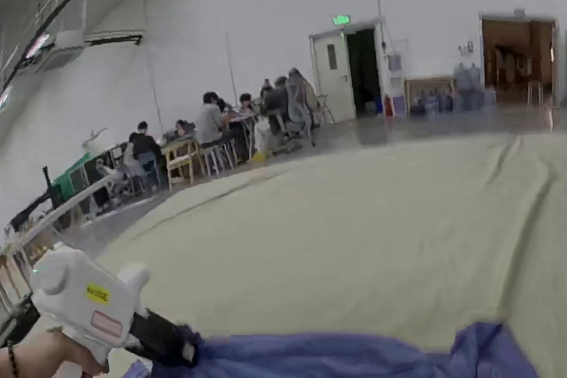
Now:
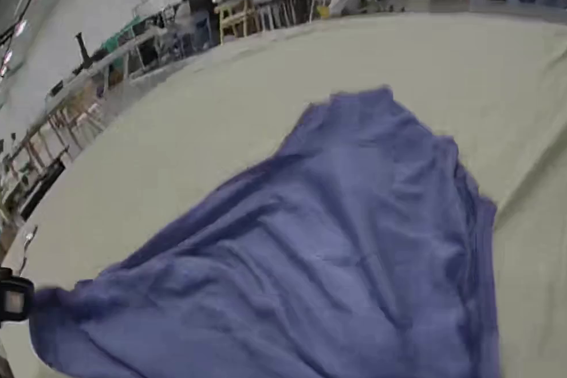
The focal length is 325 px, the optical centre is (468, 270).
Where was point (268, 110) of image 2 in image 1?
[255, 259]
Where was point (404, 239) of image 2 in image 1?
[426, 356]
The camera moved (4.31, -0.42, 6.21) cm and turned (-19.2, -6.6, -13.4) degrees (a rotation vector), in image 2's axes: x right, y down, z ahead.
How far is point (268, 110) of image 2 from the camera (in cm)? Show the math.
Same point in image 1: (255, 259)
Lens distortion: too large to triangulate
Depth by eye ≈ 44.0 cm
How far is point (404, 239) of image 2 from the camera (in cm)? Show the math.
Same point in image 1: (426, 356)
Lens distortion: small
With the camera's turn undone = (426, 356) rotated by (19.2, 6.6, 13.4) degrees = (459, 238)
Parallax in x = 459 - 404 = 55 px
Pixels from centre = 459 - 468 = -9 px
Depth = (focal length * move right - pixels from centre * move ahead) / parallax = (325 * 4.31 - (-9) * 6.21) / 55 = (1400.75 - (-55.89)) / 55 = 1456.64 / 55 = 26.5 cm
